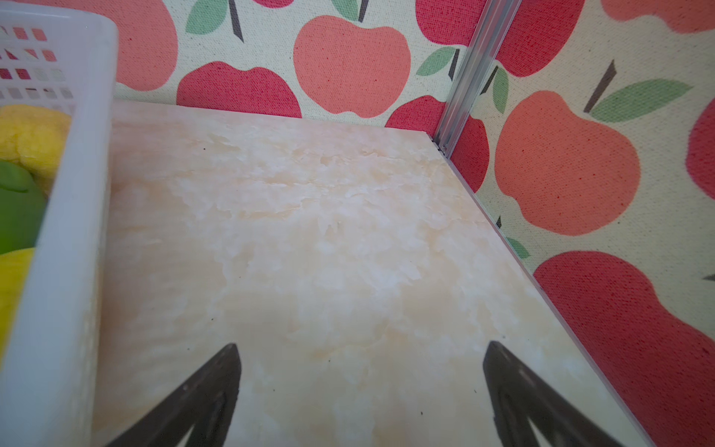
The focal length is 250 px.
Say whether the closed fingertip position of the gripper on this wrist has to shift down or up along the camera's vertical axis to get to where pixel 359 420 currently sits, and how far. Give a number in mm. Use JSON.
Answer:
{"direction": "down", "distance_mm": 65}

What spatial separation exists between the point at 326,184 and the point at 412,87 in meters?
0.26

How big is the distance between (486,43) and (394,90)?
5.95 inches

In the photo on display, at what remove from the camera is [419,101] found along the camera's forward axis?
45.6cm

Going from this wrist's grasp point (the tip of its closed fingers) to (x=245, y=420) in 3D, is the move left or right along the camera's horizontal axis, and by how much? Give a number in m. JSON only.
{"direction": "left", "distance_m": 0.062}

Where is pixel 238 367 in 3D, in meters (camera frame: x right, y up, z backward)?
(-0.046, -0.055, -0.095)

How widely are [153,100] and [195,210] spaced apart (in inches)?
10.42

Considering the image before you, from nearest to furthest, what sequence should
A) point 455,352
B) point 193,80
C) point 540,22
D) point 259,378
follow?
point 259,378 → point 455,352 → point 540,22 → point 193,80

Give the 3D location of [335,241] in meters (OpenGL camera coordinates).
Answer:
(-0.024, -0.025, -0.238)

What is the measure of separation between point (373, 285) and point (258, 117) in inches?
11.48

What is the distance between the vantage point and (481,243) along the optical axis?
276 mm

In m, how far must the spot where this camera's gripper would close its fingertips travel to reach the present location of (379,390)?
0.09

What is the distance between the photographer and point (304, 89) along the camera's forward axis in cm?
40.6

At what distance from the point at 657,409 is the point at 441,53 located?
467mm

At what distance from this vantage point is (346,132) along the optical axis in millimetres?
391

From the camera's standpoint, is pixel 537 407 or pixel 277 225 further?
pixel 277 225

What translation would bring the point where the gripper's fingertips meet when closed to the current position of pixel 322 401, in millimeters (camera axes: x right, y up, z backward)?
(-22, -56, -56)

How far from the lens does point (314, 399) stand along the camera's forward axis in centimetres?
15.1

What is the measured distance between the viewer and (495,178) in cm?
39.1

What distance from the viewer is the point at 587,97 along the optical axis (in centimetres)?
26.8

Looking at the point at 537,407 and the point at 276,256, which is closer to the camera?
the point at 537,407

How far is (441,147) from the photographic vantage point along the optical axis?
486 mm

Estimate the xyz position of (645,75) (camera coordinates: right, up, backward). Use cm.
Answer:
(25.5, 11.5, -22.3)

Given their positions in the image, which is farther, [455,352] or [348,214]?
[348,214]

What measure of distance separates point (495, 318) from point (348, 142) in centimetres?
27.4

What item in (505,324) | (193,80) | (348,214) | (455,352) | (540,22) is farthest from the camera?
(193,80)

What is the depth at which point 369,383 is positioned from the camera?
162 millimetres
